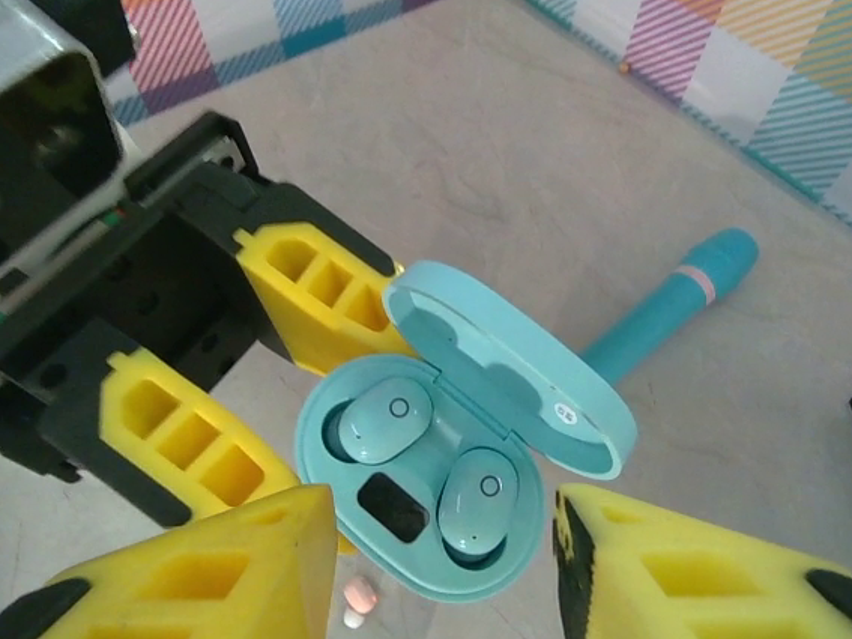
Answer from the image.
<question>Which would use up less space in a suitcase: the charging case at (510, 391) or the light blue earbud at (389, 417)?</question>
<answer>the light blue earbud</answer>
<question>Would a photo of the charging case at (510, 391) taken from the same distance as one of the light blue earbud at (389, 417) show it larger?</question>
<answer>yes</answer>
